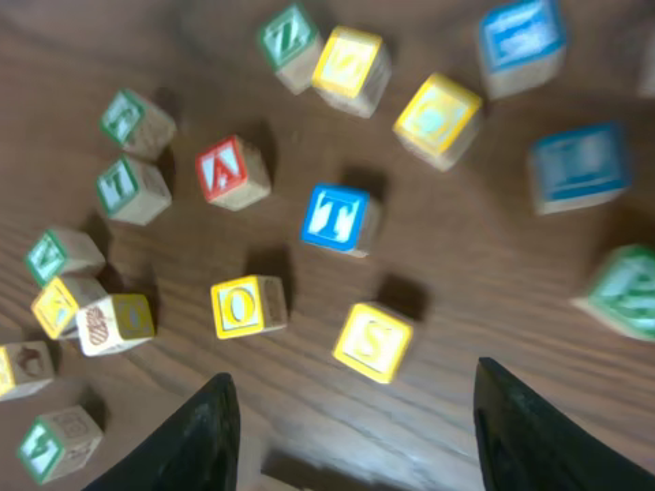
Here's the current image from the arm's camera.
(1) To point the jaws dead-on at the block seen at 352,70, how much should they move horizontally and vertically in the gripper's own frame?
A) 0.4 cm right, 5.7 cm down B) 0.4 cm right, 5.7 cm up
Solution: B)
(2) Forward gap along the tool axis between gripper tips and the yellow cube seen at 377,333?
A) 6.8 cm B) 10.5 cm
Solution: B)
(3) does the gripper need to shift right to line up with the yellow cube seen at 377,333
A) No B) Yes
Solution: B)
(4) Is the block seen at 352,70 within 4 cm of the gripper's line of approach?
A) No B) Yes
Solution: A)
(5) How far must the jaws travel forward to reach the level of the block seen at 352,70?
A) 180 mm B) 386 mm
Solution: A)
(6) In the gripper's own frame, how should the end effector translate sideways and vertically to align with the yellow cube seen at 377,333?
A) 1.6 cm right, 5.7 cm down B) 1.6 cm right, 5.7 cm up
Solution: A)
